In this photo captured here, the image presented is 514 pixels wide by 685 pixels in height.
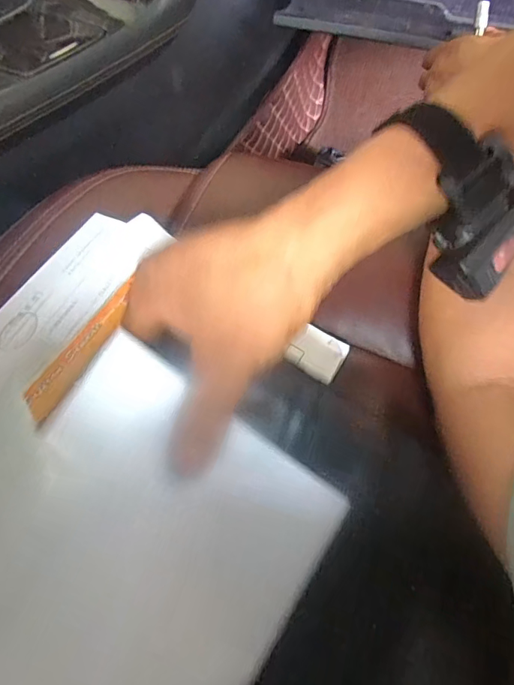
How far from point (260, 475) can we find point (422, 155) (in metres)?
0.174

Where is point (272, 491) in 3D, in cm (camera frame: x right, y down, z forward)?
(0.9, 7.0, 25.0)

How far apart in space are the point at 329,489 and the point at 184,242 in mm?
144

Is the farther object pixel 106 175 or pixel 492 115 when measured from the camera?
pixel 106 175

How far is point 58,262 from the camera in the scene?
33.4cm

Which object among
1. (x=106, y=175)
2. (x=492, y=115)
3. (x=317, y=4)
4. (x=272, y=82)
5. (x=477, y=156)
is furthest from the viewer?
(x=272, y=82)

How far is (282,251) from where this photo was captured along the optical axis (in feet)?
0.653

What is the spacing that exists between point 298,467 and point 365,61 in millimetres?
812

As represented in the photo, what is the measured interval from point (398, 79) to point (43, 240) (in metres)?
0.743

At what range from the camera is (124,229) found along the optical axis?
346 mm

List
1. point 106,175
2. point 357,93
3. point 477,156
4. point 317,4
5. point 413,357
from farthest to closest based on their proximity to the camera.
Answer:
point 357,93 > point 317,4 > point 106,175 > point 413,357 > point 477,156

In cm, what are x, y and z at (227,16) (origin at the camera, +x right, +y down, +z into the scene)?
(-3.9, -43.7, 54.5)

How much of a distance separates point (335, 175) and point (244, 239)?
53 mm

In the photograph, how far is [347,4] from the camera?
440 mm

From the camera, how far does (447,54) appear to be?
13.98 inches

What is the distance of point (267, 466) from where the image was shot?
248 millimetres

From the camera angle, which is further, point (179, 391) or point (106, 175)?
point (106, 175)

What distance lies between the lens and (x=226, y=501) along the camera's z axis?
24.9 centimetres

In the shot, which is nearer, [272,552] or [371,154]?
[371,154]

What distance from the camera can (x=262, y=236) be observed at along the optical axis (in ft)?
0.661

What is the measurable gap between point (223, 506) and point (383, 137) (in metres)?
0.196

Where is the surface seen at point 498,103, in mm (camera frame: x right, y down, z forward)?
(126, -124, 214)

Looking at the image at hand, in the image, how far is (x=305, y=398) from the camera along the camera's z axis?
26.3 cm
